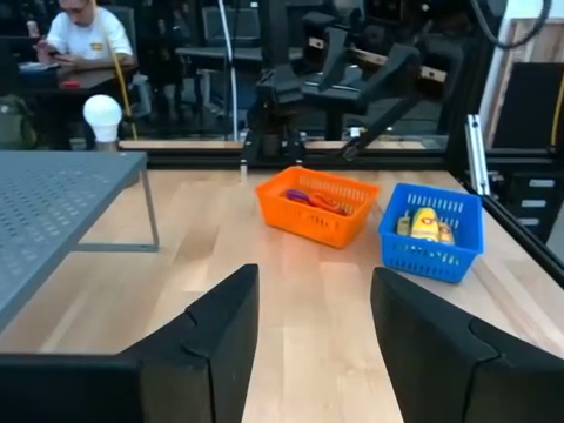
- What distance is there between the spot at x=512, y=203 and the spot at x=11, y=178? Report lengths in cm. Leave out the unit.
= 81.3
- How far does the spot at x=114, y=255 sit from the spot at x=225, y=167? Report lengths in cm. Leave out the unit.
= 31.3
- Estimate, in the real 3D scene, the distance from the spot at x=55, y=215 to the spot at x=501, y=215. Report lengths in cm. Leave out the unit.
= 58.0
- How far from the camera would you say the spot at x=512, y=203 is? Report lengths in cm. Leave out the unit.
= 74.1
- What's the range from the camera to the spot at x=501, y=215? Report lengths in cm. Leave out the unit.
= 57.2
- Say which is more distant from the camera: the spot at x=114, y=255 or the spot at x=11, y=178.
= spot at x=114, y=255
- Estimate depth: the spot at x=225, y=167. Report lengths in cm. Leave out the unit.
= 75.9
